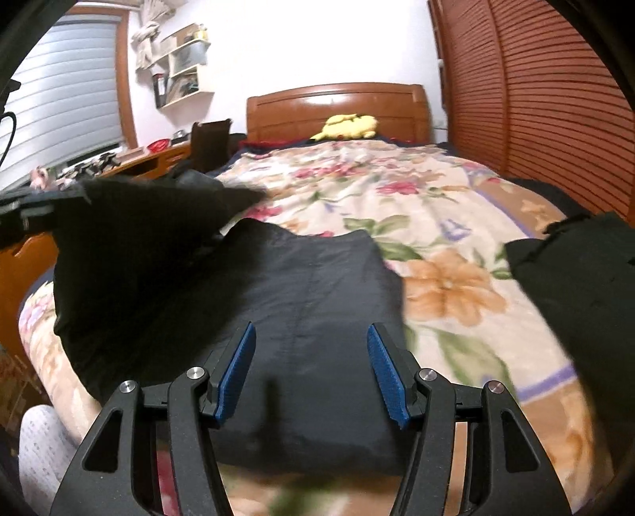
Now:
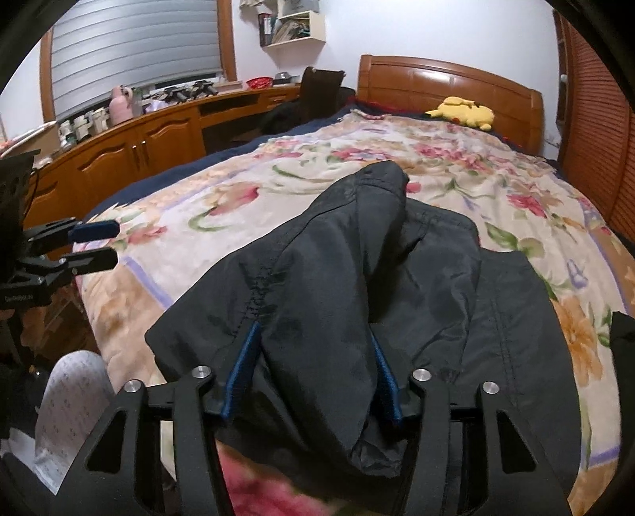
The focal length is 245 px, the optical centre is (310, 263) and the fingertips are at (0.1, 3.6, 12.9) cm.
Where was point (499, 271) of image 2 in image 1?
[322, 250]
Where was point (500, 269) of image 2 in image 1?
[323, 248]
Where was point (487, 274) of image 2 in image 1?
[306, 256]
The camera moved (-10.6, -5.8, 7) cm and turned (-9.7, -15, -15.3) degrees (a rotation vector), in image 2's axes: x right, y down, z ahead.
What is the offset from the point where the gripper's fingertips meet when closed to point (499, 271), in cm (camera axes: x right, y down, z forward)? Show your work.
In image 1: (322, 250)
Lens distortion: too large to triangulate
Estimated depth ≈ 22.1 cm
Right of the camera ≈ 21.9 cm
Down from the camera ≈ 0.9 cm
From the fingertips = (right, down, depth) − fingertips = (21.9, 0.9, 22.1) − (0.1, 3.6, 12.9) = (21.8, -2.7, 9.2) cm
Between the fingers? no
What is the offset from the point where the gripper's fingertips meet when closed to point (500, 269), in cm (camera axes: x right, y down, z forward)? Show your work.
In image 1: (323, 248)
Lens distortion: too large to triangulate
Estimated depth ≈ 22.5 cm
Right of the camera ≈ 22.4 cm
Down from the camera ≈ 0.7 cm
From the fingertips = (right, down, depth) − fingertips = (22.4, 0.7, 22.5) − (0.1, 3.6, 12.9) = (22.3, -2.9, 9.6) cm
Between the fingers? no
